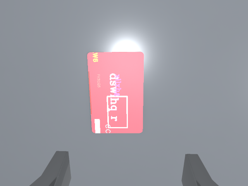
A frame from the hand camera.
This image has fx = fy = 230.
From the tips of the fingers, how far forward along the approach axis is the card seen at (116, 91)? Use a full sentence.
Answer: Projected onto the approach axis, the distance from the fingertips to the card seen at (116, 91) comes to 10.4cm.
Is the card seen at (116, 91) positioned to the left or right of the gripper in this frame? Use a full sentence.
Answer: The card seen at (116, 91) lies to the gripper's left.
